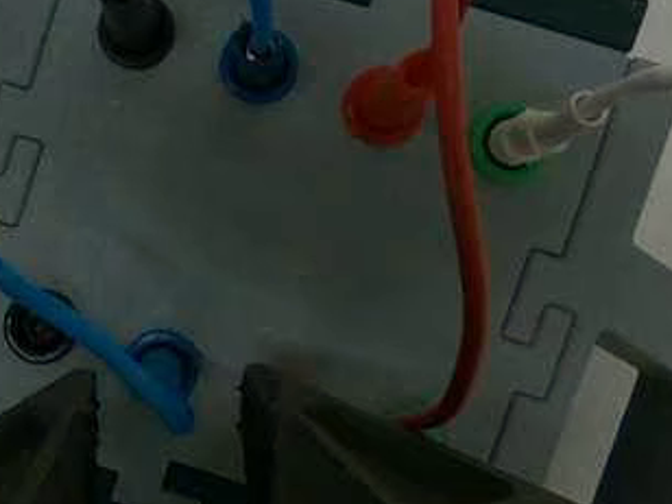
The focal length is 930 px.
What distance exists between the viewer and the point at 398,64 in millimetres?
165

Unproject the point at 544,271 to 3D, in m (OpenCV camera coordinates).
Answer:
(0.034, 0.003, 0.174)

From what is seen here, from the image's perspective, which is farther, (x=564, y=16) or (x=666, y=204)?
(x=666, y=204)

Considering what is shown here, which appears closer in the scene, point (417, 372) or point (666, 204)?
point (417, 372)

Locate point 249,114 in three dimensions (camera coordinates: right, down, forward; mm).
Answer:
(-16, -24, 166)

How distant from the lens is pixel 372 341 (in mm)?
170

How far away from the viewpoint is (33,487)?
3.49 inches

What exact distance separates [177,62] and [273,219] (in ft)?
0.108

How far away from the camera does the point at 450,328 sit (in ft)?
0.564

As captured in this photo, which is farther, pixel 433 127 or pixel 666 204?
pixel 666 204

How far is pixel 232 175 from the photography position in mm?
166

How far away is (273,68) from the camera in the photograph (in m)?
0.163

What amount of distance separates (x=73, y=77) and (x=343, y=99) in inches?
1.89

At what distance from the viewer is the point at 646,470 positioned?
0.621 ft

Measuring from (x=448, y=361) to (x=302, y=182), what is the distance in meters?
0.041

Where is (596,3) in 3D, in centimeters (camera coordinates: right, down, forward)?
(4.3, -4.3, 17.3)

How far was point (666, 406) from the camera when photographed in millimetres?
190

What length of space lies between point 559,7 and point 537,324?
0.180 ft

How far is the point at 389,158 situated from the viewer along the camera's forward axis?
169 mm

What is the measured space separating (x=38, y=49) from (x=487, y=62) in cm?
7.9

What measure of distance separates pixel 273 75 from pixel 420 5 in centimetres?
2.8
